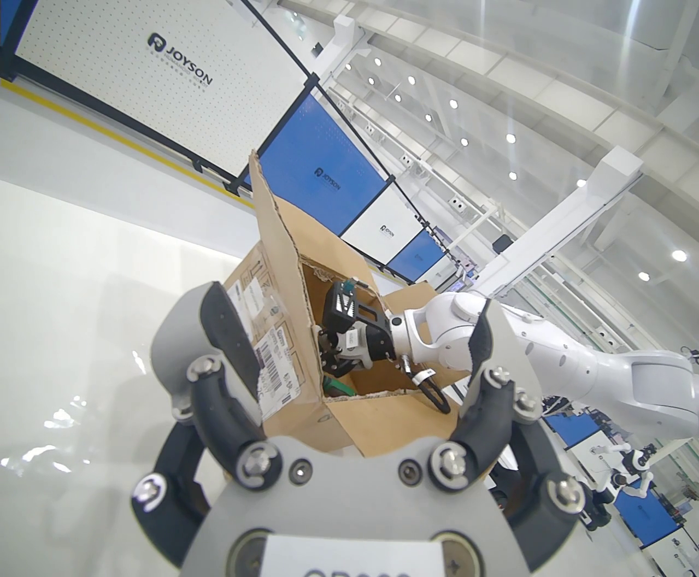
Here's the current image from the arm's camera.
<question>In the actual world, the point at (604, 134) is how far from the point at (597, 331)? Give it in m. Leave out the unit.</question>
<answer>4.66</answer>
<question>Find the distance between the point at (604, 134) and the camera. Give it in m. Leave out the unit.</question>
<answer>4.83</answer>
<question>Which lies at the greater depth: the point at (263, 148) or the point at (262, 77)?</question>
<answer>point at (263, 148)</answer>
<question>Is the point at (497, 140) located more distant from the camera compared to the point at (335, 221)? (Y/N)</question>
<answer>Y</answer>
<question>The point at (597, 331) is how far from the camera? Give it in m. Leave out the unit.</question>
<answer>6.20</answer>
<question>What's the distance from my viewpoint to the point at (89, 191)? Give it in m. Leave out the unit.</question>
<answer>1.18</answer>
<question>Please determine how far apart the point at (89, 191) and the point at (335, 221) are. Give it in m. Leave out the unit.</question>
<answer>2.31</answer>
